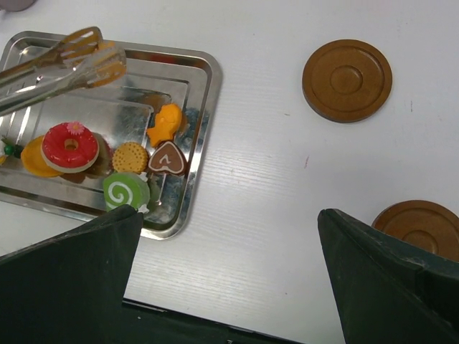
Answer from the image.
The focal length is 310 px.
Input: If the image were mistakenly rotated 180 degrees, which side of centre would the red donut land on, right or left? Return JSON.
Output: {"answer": "right"}
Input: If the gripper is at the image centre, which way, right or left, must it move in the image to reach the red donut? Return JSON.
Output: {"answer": "left"}
